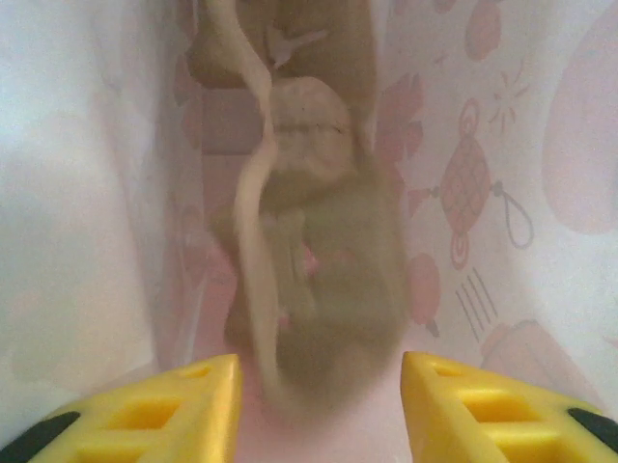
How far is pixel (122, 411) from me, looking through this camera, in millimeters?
67
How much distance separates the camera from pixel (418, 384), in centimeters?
7.9
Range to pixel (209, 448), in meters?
0.070
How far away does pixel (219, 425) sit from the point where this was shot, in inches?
3.0
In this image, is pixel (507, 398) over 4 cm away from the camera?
Yep
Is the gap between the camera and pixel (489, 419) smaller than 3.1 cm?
Nope
